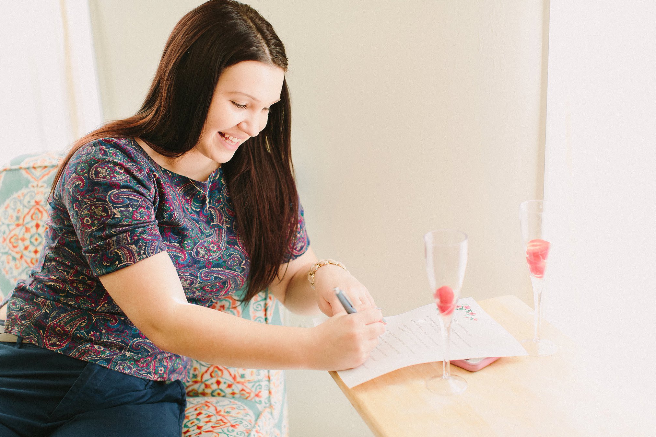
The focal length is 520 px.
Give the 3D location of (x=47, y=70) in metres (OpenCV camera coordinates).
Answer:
(-0.98, -0.52, 1.83)

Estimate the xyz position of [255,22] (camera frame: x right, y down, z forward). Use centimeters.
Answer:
(-14, -39, 105)

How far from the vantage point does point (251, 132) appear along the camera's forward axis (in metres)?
1.09

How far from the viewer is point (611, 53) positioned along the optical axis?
1.14m

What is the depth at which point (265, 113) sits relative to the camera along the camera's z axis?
111cm

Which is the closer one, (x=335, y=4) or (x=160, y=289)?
(x=160, y=289)

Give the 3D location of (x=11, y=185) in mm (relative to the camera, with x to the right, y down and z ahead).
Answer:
(-880, -93, 1461)

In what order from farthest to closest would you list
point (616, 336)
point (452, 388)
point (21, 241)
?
point (21, 241) → point (616, 336) → point (452, 388)

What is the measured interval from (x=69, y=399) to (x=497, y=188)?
113 centimetres

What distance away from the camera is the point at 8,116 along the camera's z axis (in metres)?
1.89

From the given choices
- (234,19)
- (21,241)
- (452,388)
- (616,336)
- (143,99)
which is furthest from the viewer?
(143,99)

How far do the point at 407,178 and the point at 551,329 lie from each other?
62 cm

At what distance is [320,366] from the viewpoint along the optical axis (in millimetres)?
848

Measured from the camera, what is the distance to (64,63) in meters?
1.79

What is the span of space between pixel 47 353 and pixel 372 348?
0.68m

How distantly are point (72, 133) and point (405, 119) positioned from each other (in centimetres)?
120

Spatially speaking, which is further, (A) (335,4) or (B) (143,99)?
(B) (143,99)

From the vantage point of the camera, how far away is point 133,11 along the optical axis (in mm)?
1654

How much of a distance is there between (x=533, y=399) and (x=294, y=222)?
2.28ft

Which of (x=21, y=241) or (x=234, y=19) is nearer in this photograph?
(x=234, y=19)

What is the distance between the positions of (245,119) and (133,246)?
34 cm

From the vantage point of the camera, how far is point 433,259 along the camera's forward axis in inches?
29.1

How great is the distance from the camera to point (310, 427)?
5.82ft
